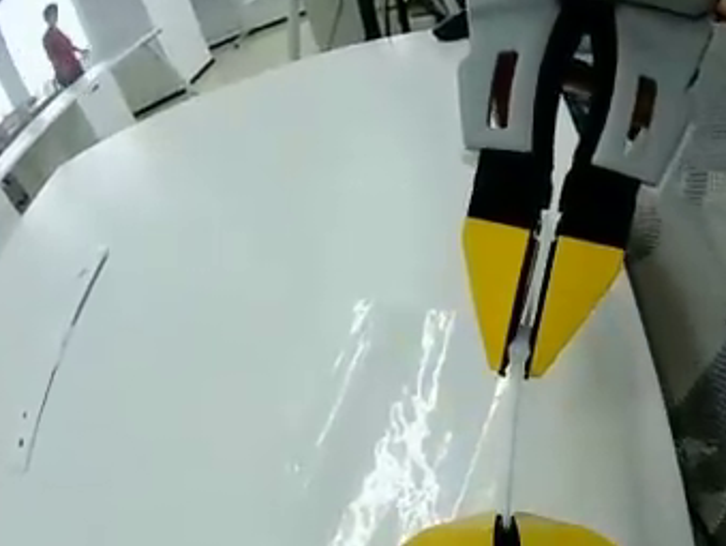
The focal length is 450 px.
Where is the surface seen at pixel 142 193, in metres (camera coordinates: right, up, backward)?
(-0.343, 0.120, -0.625)

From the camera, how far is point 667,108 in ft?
0.329

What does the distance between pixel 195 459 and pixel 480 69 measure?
303 mm

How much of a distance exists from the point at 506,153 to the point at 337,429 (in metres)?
0.207

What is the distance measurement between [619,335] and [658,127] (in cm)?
18.1

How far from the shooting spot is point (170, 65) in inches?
138.61

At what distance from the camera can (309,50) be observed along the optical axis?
9.548 ft

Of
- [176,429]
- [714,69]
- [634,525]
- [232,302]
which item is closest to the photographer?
[634,525]

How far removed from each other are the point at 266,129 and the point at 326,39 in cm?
227.2

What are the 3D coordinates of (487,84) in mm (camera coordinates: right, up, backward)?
(33, 56, -121)

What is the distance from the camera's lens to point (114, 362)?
39.8 cm

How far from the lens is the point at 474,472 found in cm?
22.6

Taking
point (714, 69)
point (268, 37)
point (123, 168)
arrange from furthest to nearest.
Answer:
1. point (268, 37)
2. point (123, 168)
3. point (714, 69)

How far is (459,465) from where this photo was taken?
0.761 ft

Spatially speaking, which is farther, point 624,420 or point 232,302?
point 232,302

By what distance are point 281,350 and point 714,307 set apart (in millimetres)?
297

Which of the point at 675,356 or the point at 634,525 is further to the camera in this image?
the point at 675,356

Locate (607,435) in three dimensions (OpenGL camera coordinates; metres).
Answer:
(0.130, -0.090, -0.210)

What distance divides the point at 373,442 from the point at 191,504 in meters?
0.145

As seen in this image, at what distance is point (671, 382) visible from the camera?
0.754 ft

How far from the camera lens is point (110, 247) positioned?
557 millimetres

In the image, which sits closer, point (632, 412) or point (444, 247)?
point (632, 412)

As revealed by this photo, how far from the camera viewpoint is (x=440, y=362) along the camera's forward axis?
0.280 m
